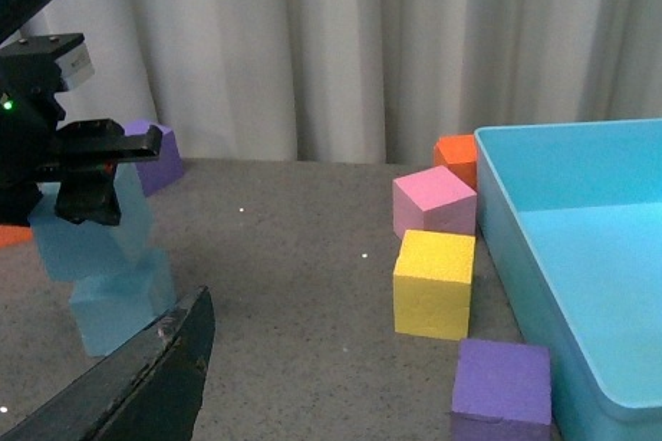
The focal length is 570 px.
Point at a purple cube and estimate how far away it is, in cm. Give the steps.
Location: (501, 390)
Opposite edges: (453, 409), (550, 414)
Size in pixels = √((550 - 453)² + (414 - 409)²) = 97 px
Real size ≈ 5.6 cm
Distance from the camera = focal length · real size / size in pixels = 570 · 5.6 / 97 = 32.9 cm
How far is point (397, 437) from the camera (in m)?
0.382
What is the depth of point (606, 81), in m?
0.701
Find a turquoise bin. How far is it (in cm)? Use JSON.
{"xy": [608, 217], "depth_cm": 59.8}
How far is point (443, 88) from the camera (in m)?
0.681
